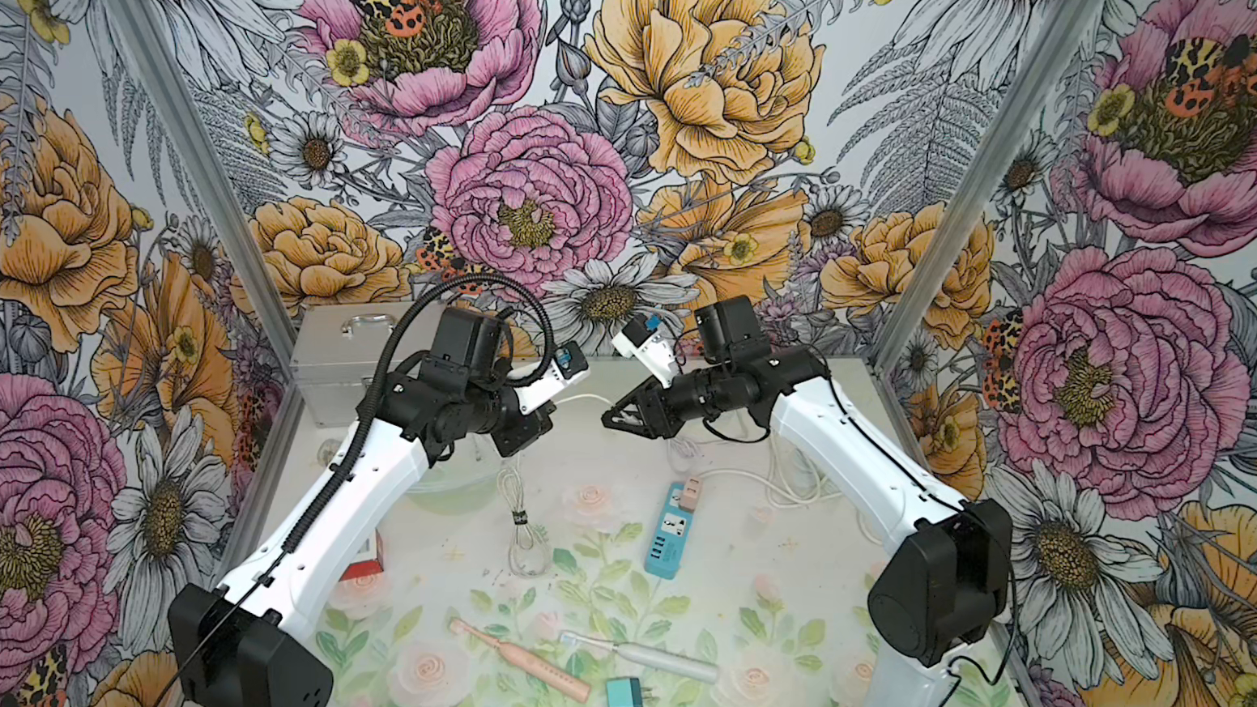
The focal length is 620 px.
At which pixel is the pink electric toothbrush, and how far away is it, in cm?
(564, 680), 82.6 cm
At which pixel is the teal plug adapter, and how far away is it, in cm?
(624, 695), 81.3 cm
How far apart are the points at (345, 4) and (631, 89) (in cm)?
39.3
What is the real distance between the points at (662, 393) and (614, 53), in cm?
48.8
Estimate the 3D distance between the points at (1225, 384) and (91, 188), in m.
1.266
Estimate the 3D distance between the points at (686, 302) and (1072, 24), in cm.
63.6
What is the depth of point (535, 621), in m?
0.906
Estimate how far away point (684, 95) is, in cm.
88.7
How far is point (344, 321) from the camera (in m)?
1.073
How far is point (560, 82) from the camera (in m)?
0.872
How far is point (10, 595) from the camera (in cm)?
62.7
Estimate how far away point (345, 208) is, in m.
1.015
